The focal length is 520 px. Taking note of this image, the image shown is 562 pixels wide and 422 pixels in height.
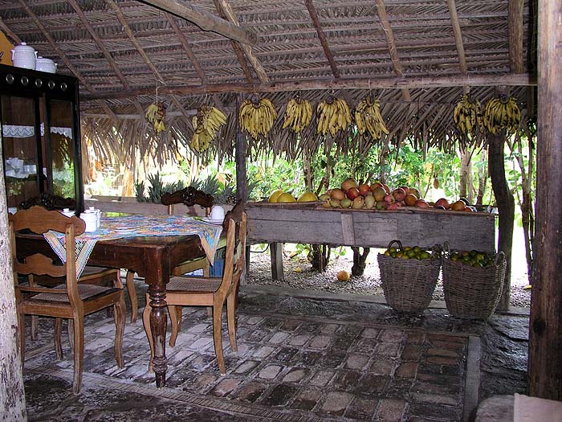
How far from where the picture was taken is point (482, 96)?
505 cm

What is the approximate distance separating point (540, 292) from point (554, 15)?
1116 mm

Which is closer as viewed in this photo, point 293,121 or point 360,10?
point 360,10

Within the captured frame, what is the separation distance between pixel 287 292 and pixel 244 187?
1.24 m

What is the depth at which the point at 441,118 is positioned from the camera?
17.3 feet

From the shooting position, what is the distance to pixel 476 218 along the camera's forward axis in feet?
14.8

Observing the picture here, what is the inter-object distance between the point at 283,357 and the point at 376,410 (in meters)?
0.93

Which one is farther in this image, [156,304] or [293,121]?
[293,121]

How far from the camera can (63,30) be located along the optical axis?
5.58 metres

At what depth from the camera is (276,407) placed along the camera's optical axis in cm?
297

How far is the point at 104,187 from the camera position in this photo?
10.8 meters

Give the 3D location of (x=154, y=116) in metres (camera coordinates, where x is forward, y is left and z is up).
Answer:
(5.73, 1.38, 1.03)

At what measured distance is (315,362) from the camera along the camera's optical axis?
3.61 metres

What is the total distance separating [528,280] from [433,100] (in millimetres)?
2400

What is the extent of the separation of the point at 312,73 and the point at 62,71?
3.05 m

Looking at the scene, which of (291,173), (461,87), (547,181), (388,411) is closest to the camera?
(547,181)

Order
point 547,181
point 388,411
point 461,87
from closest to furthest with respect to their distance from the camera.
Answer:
point 547,181, point 388,411, point 461,87

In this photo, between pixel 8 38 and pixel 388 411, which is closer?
pixel 388 411

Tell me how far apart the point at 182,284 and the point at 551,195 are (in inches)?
94.7

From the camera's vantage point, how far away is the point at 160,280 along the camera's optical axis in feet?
10.2

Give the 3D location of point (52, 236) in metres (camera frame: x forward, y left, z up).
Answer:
(3.28, 1.43, -0.16)

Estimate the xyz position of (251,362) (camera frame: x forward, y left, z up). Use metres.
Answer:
(3.61, 0.20, -1.05)

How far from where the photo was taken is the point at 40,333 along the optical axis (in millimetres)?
4219
